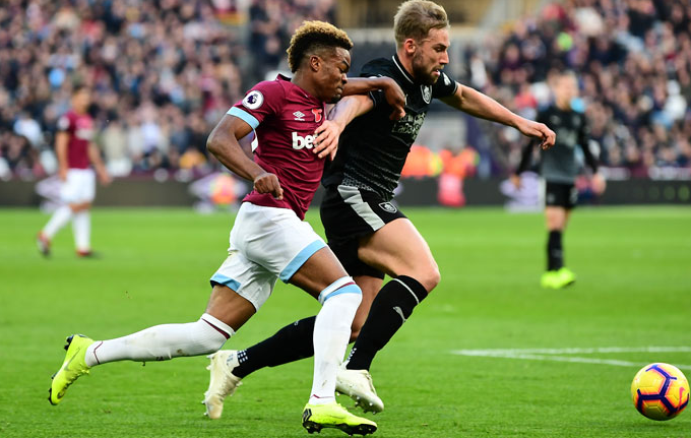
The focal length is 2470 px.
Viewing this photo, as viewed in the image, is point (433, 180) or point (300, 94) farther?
point (433, 180)

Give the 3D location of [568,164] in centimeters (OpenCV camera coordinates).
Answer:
(271, -67, 2993)

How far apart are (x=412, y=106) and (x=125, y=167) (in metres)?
53.1

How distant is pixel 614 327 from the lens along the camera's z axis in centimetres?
2204

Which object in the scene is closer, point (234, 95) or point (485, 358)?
point (485, 358)

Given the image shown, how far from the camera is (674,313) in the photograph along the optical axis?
79.7ft

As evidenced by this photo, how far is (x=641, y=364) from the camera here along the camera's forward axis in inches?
692

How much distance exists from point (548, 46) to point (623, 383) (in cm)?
6245

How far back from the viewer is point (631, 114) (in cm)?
7497

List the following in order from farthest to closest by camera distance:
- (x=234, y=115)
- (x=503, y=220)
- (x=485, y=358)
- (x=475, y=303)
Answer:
(x=503, y=220) > (x=475, y=303) > (x=485, y=358) > (x=234, y=115)

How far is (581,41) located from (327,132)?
67017 millimetres

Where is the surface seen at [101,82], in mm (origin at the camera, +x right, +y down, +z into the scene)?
(-6810, -3794, 68762)

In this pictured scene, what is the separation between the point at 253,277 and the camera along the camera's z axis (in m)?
12.5

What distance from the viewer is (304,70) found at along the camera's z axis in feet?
41.4

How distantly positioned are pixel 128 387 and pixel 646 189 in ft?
182

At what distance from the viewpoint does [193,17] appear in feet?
251

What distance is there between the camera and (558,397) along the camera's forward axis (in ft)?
48.6

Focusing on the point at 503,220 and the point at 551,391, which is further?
the point at 503,220

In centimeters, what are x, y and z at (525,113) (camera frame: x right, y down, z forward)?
(513, -300, 7011)

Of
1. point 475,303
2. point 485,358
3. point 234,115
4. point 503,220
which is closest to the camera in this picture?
point 234,115

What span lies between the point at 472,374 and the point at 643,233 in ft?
108

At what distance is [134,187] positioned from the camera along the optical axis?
65.1 m

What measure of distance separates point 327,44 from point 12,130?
53900 millimetres
